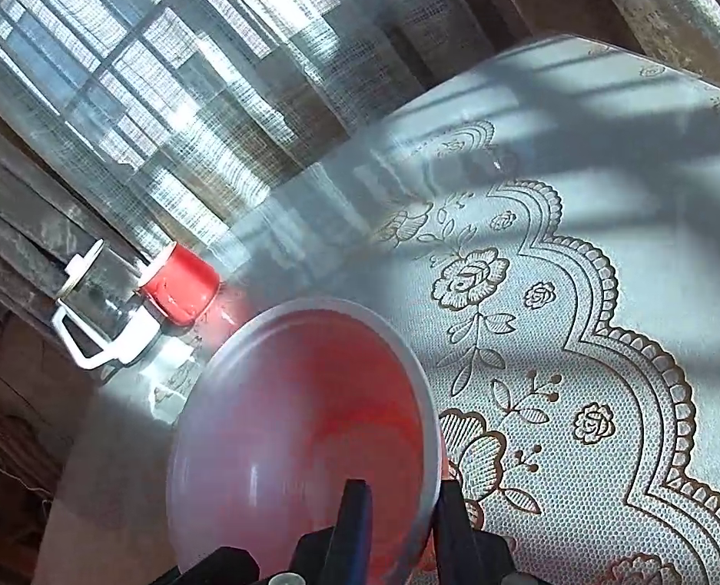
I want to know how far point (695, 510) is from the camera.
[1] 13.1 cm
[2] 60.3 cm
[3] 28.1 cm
1
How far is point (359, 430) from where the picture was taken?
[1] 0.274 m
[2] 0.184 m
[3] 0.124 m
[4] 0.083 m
2
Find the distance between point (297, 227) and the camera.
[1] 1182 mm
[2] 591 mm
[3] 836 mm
2
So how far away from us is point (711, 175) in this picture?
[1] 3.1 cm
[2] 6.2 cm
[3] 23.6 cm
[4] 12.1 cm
3
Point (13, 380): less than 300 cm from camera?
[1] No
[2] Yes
2
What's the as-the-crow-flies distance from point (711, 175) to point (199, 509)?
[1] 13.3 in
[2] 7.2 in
1
